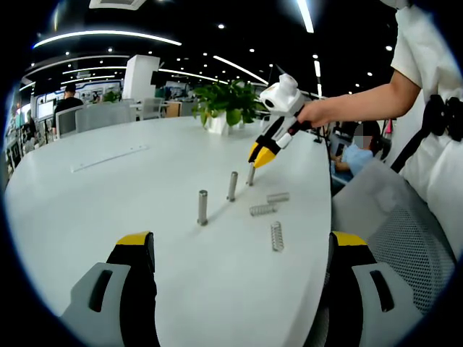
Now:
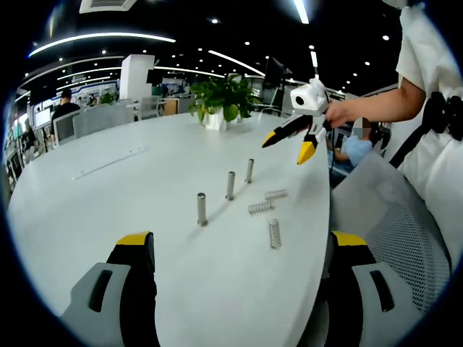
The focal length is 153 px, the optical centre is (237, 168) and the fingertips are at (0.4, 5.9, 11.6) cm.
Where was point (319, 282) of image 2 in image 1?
[322, 286]
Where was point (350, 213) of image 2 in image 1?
[351, 219]
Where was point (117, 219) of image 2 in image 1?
[116, 215]
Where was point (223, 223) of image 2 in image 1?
[224, 223]
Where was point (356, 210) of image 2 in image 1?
[357, 216]
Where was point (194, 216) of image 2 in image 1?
[195, 215]
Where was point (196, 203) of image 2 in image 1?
[197, 201]
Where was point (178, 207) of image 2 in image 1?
[178, 206]
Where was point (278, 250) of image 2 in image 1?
[280, 253]
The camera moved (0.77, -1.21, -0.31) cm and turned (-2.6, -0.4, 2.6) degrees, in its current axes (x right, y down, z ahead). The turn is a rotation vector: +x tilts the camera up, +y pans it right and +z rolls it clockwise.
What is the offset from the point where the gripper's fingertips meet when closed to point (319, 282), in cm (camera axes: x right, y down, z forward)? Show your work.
Match in image 1: (322, 286)
Lens distortion: large, but it mostly cancels out here
With the camera's turn undone = (322, 286) rotated by (2.6, 0.4, -2.6) degrees = (326, 272)
Disparity in y = 272 − 282 = -10 px
Pixels from centre = 272 − 168 = 104 px
Depth = (focal length × move down − pixels from centre × move ahead) / disparity = (153 × (-1.21) − 104 × (-0.31)) / (-10) = (-185.13 − (-32.24)) / (-10) = -152.89 / (-10) = 15.3 cm
Right of the camera ≈ 11.9 cm
Down from the camera ≈ 16.6 cm
From the fingertips = (right, down, depth) − fingertips = (11.9, 16.6, 15.3) − (0.4, 5.9, 11.6) = (11.5, 10.7, 3.7) cm
Between the fingers? no
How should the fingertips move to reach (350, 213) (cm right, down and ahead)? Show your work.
Match in image 1: (351, 219)
Lens distortion: too large to triangulate
Depth by eye ≈ 24.7 cm
Right of the camera ≈ 23.6 cm
Down from the camera ≈ 9.4 cm
From the fingertips = (right, down, depth) − fingertips = (23.6, 9.4, 24.7) − (0.4, 5.9, 11.6) = (23.2, 3.5, 13.1) cm
Between the fingers? no
